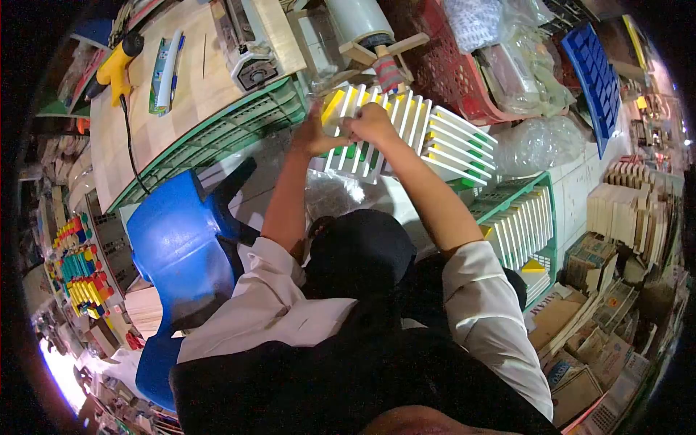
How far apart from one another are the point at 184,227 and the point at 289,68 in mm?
348

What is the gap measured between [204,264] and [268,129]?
1.287 feet

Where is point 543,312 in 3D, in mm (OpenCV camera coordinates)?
(937, 465, 762)

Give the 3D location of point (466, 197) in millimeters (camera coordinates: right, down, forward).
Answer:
(379, -81, 713)

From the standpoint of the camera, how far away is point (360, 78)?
1.928 feet

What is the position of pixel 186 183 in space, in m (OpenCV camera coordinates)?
(-0.326, -0.071, 0.329)

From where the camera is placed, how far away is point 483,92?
34.2 centimetres

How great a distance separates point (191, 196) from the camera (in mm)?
332

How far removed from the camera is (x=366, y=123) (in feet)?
1.11

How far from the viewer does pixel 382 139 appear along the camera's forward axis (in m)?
0.33

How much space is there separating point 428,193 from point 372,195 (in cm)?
38.3

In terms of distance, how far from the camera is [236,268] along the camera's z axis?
0.41 meters

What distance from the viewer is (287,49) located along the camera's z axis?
0.28m

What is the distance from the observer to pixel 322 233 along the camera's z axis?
13.47 inches

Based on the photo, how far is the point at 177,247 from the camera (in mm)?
338

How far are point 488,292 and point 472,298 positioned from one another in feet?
0.07

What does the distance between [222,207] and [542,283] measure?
1.03 m
